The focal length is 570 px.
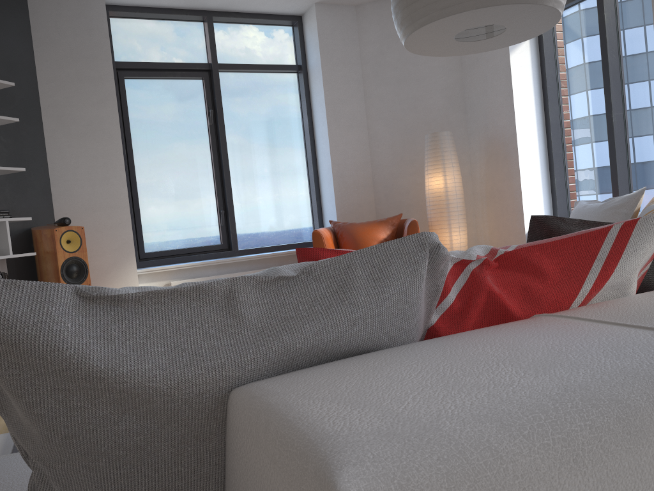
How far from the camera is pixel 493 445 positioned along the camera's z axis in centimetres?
36

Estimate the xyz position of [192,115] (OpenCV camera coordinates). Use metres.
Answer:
(-1.32, -1.27, 5.55)

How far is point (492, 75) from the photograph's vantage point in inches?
200

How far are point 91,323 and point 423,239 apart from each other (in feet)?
1.20

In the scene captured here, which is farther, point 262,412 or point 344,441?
point 262,412

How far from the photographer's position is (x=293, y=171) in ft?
19.6

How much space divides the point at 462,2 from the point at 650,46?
3.23 meters

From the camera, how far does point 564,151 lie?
5.03 metres

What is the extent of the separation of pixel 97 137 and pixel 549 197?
3952mm

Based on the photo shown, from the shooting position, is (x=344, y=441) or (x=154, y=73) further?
(x=154, y=73)

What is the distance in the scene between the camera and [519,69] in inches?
193

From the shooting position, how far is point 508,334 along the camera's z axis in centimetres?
58

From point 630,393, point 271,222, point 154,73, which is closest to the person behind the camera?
point 630,393

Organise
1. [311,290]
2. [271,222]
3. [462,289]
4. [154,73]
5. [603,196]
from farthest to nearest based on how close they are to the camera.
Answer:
1. [271,222]
2. [154,73]
3. [603,196]
4. [462,289]
5. [311,290]

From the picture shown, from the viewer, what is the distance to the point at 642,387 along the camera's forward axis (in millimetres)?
427

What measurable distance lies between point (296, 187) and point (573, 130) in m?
2.72

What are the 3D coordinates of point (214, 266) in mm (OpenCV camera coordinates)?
(-1058, 201, 5318)

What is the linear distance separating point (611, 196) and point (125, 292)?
4.82m

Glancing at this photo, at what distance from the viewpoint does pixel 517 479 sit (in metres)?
0.36

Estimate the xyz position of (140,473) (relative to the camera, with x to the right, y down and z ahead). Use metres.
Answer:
(-0.18, 0.22, 0.55)

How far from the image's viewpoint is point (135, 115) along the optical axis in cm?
533

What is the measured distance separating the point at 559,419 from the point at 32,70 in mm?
5089

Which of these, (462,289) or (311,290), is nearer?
(311,290)
